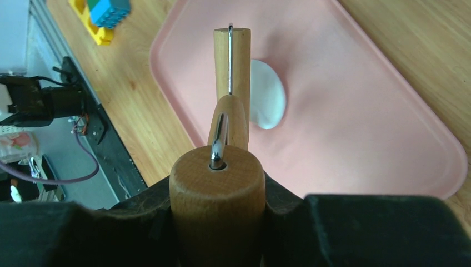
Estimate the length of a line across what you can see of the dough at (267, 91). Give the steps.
Physical size ≈ 6.4 cm
Endpoints: (267, 65), (267, 128)
Apparent size = 128 − 65 = 63 px
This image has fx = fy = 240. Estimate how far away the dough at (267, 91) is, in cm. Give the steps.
Distance from the camera = focal length × physical size ÷ apparent size = 240 × 6.4 ÷ 63 = 24.4 cm
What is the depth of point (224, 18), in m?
0.260
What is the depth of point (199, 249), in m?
0.078
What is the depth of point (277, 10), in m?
0.223
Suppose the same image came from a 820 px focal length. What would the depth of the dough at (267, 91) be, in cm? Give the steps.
Distance from the camera = focal length × physical size ÷ apparent size = 820 × 6.4 ÷ 63 = 83.3 cm
